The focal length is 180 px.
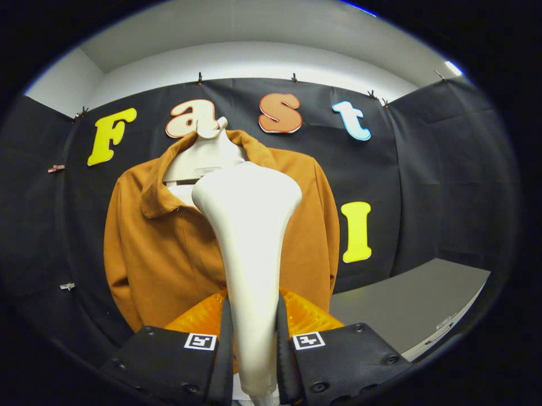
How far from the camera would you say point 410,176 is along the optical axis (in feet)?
2.687

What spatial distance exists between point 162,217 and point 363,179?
0.857m

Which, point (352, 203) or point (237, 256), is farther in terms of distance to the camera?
point (352, 203)

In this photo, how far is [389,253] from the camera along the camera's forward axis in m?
0.862

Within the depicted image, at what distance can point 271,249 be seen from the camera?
0.118 m

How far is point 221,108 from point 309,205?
673 millimetres

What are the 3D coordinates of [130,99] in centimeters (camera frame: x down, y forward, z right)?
(-60.6, 56.1, -66.7)

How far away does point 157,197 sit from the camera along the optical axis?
8.77 inches

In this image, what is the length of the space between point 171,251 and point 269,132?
66.8cm

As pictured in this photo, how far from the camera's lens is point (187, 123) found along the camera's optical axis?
25.10 inches

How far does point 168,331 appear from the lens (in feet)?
0.184

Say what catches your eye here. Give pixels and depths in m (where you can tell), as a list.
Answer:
- grey table (410,304)
- white hanger (203,155)
- white garment steamer (248,225): 0.116 m
- brown-orange jacket (161,248): 0.243 m

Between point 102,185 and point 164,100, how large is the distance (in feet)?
1.692

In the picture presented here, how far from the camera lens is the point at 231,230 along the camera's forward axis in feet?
0.376

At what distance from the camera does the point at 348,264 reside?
0.800 meters

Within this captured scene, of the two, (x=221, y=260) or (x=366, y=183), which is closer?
(x=221, y=260)

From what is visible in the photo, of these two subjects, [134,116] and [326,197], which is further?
[134,116]

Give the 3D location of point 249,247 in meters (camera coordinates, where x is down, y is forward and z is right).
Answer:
(0.032, 0.113, -0.013)
